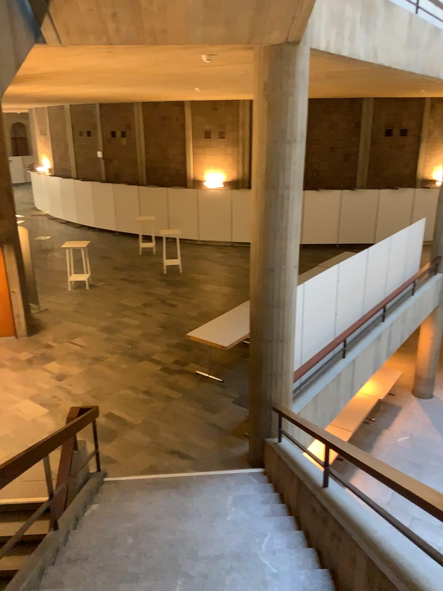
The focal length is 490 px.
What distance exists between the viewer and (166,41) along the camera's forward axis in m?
4.38

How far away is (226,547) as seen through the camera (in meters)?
3.66

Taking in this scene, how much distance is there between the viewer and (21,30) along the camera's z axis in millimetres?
3766

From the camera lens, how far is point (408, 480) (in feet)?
7.13

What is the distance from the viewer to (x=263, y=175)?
492cm

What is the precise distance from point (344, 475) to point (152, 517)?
1783mm

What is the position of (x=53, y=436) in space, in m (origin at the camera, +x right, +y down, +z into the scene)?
(-1.17, 1.03, 3.44)

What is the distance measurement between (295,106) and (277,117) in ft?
0.68

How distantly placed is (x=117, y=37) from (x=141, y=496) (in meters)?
4.27

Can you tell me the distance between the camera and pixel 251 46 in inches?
177

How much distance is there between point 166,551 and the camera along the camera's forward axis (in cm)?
362

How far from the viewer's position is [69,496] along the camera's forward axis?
4543 mm

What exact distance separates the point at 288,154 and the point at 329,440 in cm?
274

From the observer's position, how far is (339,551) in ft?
9.71

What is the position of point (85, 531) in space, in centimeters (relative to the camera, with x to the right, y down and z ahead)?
(-111, 199, 403)

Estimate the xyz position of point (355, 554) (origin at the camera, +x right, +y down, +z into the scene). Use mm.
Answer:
(749, 1473, 2730)
